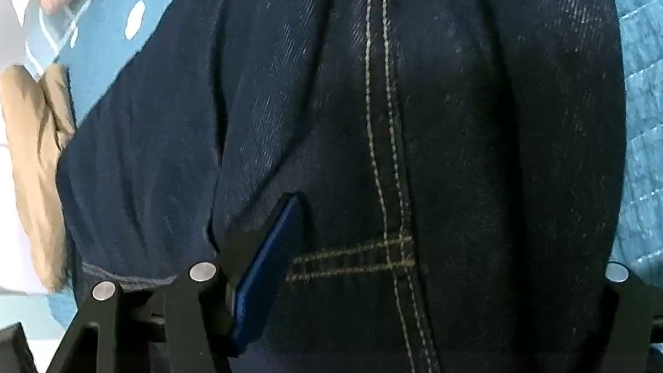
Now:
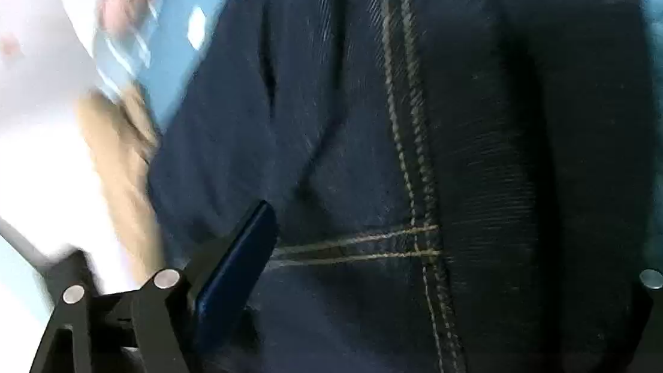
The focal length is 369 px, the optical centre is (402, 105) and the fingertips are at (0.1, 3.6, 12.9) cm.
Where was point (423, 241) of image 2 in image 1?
[396, 252]
